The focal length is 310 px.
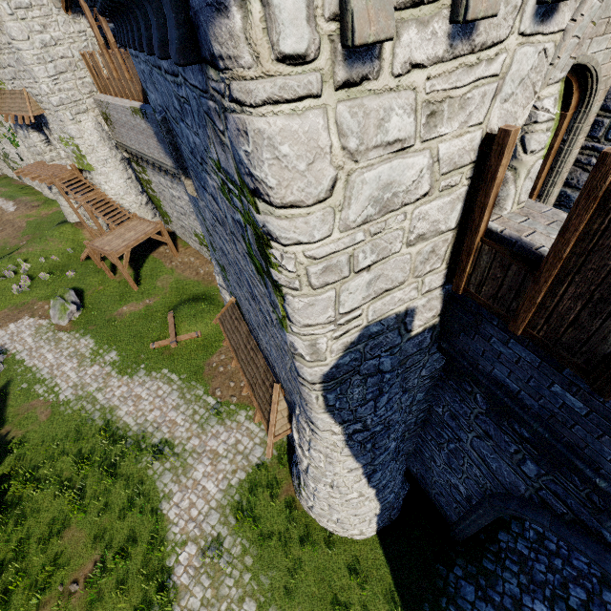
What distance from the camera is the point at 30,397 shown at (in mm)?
16531

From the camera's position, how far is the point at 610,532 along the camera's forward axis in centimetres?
458

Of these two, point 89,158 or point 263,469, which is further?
point 89,158

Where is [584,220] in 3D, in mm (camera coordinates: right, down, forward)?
(2524, -772, 2762)

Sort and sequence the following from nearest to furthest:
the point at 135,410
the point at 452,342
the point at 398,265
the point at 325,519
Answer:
the point at 398,265 < the point at 452,342 < the point at 325,519 < the point at 135,410

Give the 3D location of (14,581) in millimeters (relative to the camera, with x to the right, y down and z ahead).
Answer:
(-10385, 9874, 10914)

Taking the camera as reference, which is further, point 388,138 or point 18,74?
point 18,74

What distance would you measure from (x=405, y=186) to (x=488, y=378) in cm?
374

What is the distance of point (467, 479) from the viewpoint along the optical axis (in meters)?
8.18

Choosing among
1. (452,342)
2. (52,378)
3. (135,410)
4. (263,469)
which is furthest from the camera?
(52,378)

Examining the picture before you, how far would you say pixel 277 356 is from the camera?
6746 millimetres

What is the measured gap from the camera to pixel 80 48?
19031mm

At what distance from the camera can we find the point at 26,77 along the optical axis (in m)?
18.6

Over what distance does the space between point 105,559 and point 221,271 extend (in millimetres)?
11278

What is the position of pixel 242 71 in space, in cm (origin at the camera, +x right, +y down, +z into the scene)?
(-44, -163, 212)

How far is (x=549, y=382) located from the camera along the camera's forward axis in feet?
13.5

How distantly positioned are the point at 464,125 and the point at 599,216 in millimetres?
1483

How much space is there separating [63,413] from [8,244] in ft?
79.3

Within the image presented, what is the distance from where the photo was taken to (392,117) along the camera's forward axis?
2.67 meters

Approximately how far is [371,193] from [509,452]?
621 cm

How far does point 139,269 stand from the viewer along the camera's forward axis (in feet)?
76.2

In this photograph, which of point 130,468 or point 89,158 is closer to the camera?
point 130,468

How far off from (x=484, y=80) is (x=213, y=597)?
1446 cm
